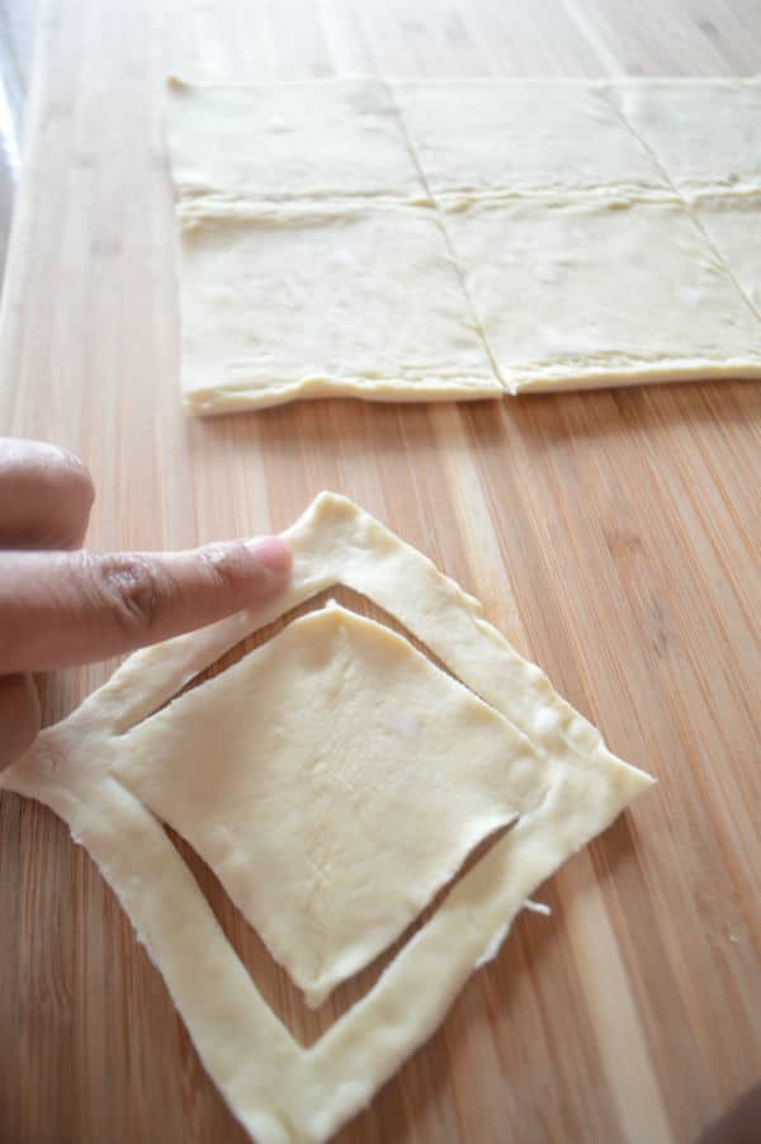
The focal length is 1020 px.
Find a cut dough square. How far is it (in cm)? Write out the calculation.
Pixel: (331, 785)
Edge pixels: (126, 785), (544, 785)
Size in pixels = 544 - 126 = 418 px
Physical size ≈ 7.5 cm
Distance from the camera = focal length × physical size / size in pixels = 1020 × 7.5 / 418 = 18.3 cm
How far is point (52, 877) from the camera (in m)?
0.179
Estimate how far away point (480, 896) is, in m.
0.176
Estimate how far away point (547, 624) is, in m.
0.214
